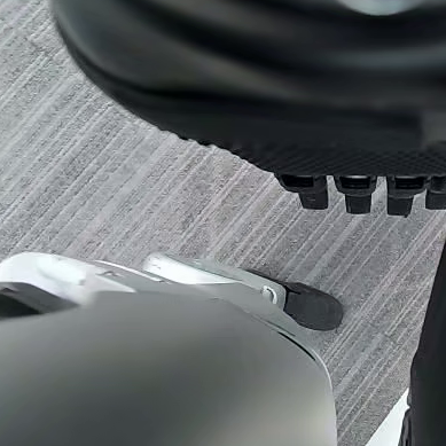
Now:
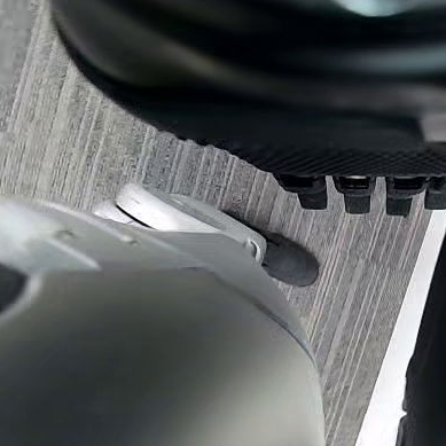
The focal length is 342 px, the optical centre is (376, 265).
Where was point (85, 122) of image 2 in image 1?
hidden
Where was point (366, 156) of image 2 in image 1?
on the gripper
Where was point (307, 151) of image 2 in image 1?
on the gripper
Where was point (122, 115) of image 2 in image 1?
hidden
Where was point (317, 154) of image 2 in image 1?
on the gripper
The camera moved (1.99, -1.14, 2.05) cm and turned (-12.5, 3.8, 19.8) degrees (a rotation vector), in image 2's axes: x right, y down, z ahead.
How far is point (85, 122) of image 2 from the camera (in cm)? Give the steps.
Same point in image 1: hidden, so can't triangulate
Estimated depth ~ 50.7 cm
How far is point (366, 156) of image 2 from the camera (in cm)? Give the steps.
Same point in image 1: it moves with the camera, so can't triangulate
Estimated depth ~ 7.0 cm
